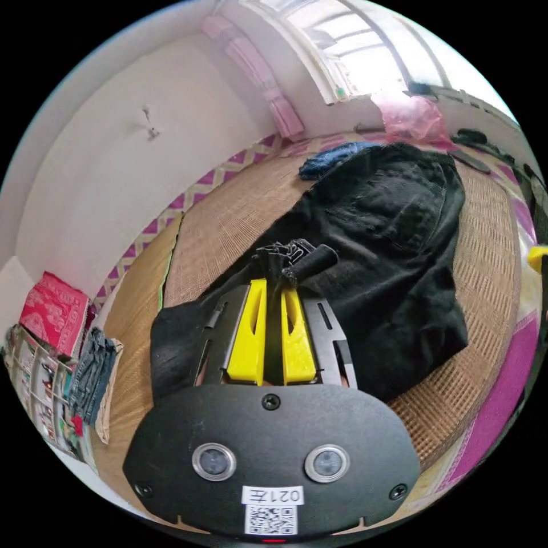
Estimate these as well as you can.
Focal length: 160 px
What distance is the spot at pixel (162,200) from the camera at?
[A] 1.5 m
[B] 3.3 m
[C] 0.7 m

[A]

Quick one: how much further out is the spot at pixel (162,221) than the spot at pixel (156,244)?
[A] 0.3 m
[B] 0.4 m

[A]

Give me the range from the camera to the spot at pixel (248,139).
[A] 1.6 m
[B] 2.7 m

[A]

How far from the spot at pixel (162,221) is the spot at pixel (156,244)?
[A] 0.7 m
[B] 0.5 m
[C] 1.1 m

[B]

